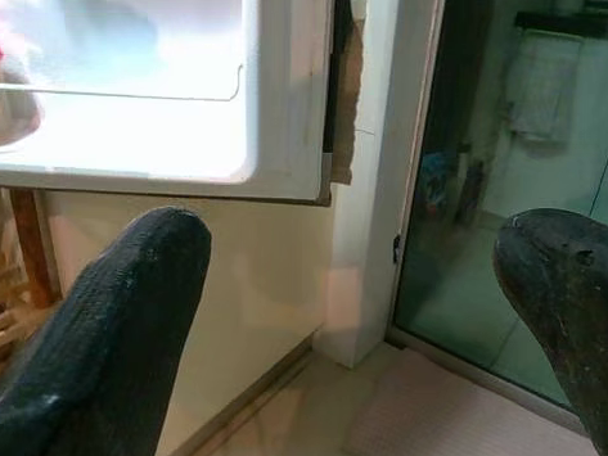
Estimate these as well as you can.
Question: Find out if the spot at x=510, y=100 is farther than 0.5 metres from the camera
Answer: yes

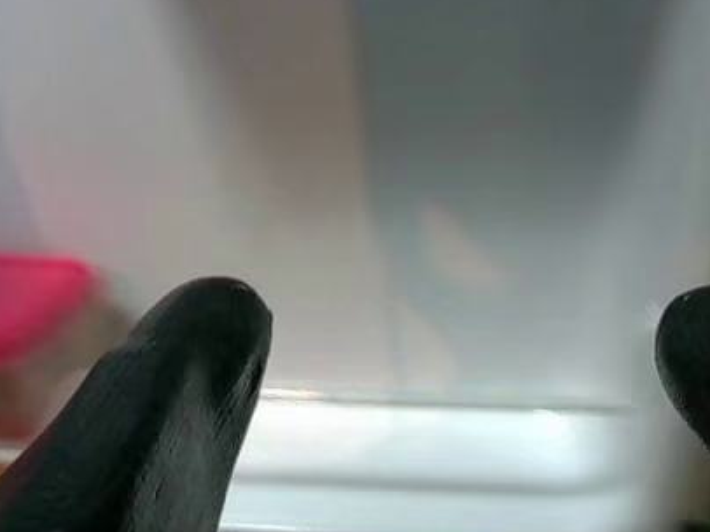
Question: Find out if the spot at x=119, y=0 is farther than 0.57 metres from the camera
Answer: no

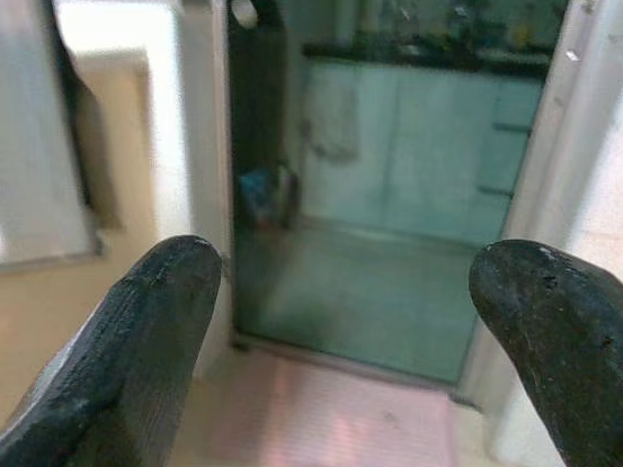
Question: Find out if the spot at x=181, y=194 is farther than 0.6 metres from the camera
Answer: yes

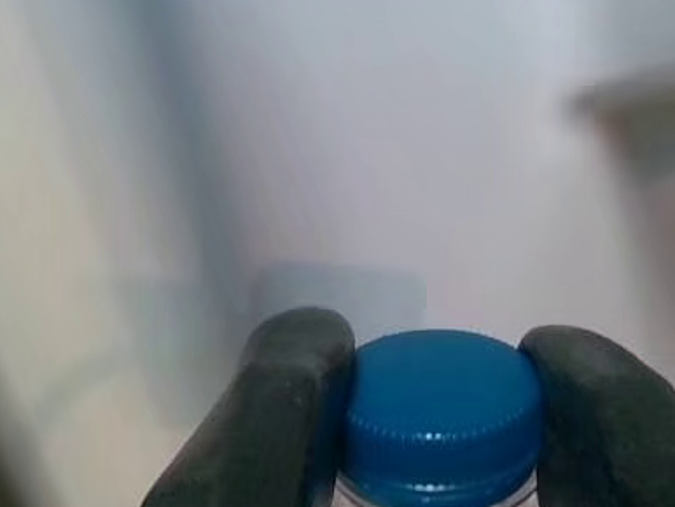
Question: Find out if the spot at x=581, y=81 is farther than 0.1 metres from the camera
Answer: yes

